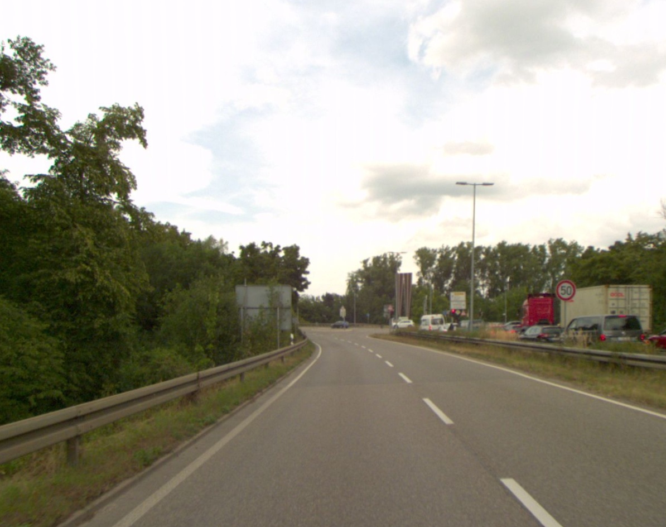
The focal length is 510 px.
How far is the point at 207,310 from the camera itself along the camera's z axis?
75.1 feet

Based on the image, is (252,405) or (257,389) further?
(257,389)

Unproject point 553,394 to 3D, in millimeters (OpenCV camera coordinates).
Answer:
(4953, 2955, 10865)

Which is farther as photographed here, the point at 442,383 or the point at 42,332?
the point at 42,332

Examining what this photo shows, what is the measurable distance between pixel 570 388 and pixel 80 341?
1733 centimetres

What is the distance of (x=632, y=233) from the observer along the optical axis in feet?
199

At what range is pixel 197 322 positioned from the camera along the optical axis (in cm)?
2280

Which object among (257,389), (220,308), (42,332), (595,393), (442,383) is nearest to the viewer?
(595,393)

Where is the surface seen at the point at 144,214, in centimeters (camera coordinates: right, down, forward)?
(-859, -206, 2428)

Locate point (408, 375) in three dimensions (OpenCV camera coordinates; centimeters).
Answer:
(245, 369, 1602)

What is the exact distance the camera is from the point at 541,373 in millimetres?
14443

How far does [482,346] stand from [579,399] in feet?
56.0

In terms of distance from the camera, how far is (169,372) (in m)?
18.1

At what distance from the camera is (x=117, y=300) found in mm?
20227

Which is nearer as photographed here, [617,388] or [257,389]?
[617,388]

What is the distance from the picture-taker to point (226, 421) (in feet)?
29.3

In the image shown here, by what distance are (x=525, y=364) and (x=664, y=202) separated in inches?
1881

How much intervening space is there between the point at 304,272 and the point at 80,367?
25.2m

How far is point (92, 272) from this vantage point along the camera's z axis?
71.9ft

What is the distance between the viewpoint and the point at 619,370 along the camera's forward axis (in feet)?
41.0

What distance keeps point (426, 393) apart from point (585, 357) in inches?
240

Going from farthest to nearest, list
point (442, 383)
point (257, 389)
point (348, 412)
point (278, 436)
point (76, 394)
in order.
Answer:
1. point (76, 394)
2. point (442, 383)
3. point (257, 389)
4. point (348, 412)
5. point (278, 436)

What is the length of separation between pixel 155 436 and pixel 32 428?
12.8 metres
